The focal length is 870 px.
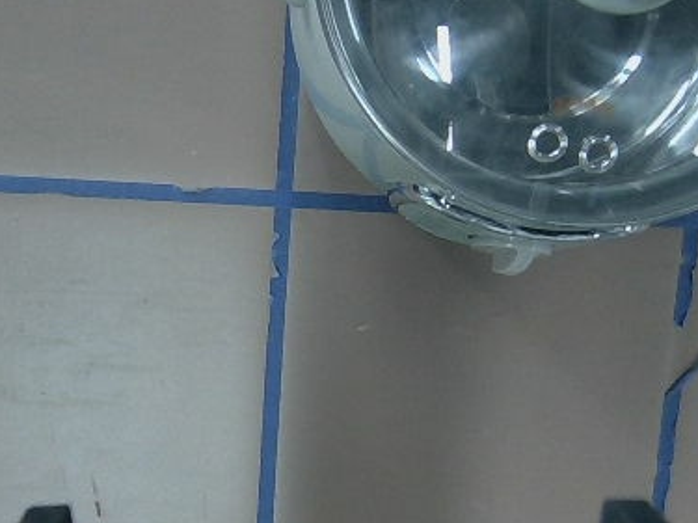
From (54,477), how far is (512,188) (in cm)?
30.5

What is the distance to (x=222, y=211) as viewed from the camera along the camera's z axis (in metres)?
0.48

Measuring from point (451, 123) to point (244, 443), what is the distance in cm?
22.5

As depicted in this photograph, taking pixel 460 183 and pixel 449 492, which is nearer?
pixel 460 183

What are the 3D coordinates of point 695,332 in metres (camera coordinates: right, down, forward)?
(0.200, 0.042, 0.523)

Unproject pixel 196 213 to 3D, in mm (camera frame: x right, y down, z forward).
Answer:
(-85, -27, 482)

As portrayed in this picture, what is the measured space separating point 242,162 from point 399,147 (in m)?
0.14

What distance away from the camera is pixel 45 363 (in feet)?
1.57

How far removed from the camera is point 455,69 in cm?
42.9

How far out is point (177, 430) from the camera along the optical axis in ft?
1.60

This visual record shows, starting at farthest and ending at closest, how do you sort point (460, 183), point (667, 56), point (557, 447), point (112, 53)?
point (557, 447) > point (112, 53) > point (667, 56) > point (460, 183)

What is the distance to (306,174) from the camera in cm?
48.6

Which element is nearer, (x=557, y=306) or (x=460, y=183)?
(x=460, y=183)

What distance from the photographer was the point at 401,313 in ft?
1.63

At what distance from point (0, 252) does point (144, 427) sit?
12.7cm

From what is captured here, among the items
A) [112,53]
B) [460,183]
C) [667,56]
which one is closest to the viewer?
[460,183]

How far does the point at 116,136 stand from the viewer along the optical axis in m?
0.48

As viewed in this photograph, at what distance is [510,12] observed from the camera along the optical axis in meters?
0.43

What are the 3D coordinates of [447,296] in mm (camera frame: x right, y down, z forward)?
(55, 20, 498)

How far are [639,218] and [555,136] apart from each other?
1.97 inches

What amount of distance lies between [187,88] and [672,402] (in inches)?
13.08

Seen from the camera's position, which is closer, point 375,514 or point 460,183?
point 460,183

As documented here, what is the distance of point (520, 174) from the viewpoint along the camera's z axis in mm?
369
